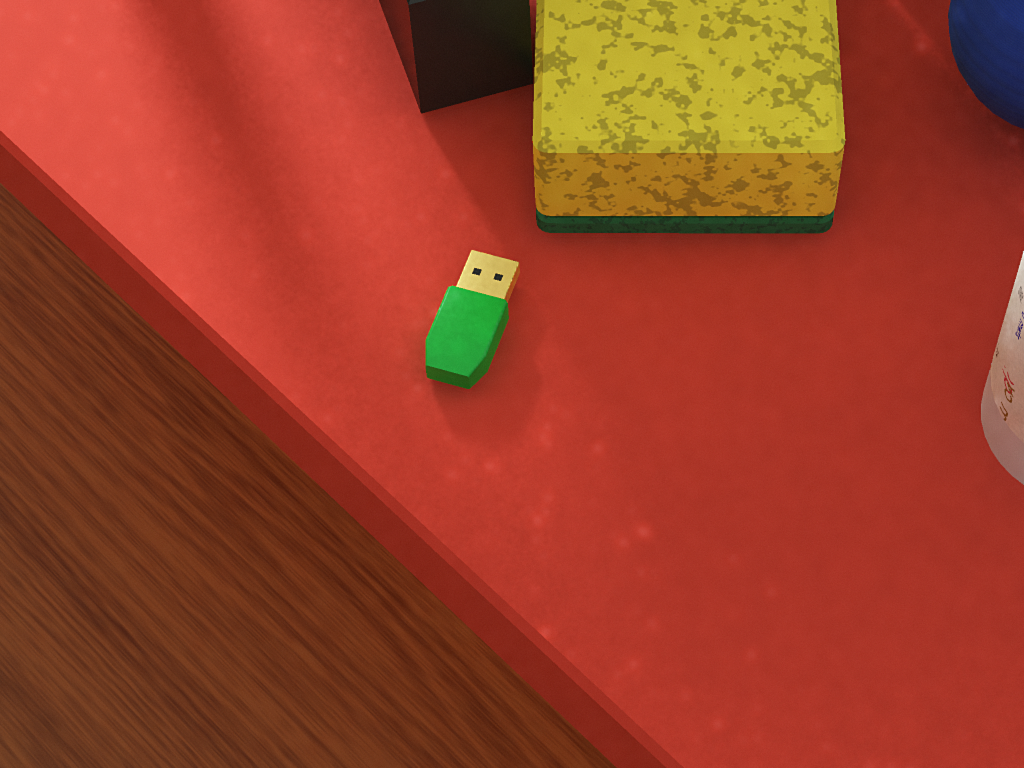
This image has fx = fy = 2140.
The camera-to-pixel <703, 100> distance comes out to 48.9 cm.
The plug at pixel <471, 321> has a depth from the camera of 49.1 cm.
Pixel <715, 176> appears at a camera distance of 49.1 cm.
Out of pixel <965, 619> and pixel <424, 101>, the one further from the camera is pixel <424, 101>.
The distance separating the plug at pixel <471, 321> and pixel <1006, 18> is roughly 14.0 cm.
